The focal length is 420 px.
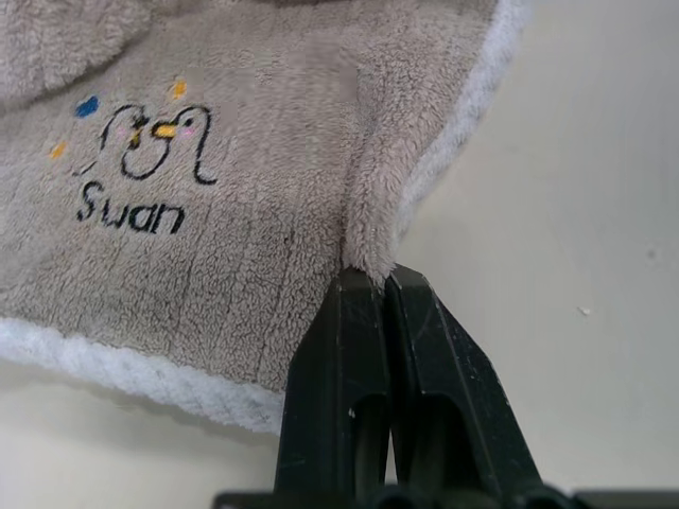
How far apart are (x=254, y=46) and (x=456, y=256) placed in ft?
0.293

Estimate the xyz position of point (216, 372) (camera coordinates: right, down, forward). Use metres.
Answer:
(-0.027, 0.026, 0.093)

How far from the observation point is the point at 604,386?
3.78 inches

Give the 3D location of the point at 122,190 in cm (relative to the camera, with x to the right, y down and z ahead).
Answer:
(-6.3, -1.9, 12.0)

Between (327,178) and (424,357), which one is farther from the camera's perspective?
(327,178)

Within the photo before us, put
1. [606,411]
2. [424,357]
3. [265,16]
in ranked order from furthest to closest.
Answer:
[265,16] → [606,411] → [424,357]

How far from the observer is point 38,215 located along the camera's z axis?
0.124 m

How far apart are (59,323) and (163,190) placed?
44 mm

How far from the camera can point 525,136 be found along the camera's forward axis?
0.107 m

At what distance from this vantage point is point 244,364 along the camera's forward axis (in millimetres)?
93

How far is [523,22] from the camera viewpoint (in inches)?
4.33

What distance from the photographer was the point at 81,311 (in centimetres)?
10.6

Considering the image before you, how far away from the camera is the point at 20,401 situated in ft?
0.369

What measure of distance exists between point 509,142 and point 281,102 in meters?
0.063

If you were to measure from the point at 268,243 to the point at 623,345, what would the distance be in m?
0.088

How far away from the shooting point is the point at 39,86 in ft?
0.472

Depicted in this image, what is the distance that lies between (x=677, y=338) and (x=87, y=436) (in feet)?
0.484

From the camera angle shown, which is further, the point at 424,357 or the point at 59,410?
the point at 59,410

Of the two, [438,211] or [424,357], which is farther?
[438,211]

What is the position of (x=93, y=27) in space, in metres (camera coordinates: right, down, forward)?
(-0.083, -0.078, 0.141)

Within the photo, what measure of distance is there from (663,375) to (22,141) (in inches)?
7.83

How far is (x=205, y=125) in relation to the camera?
12.2 centimetres

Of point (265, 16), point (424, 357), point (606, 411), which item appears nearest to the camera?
point (424, 357)
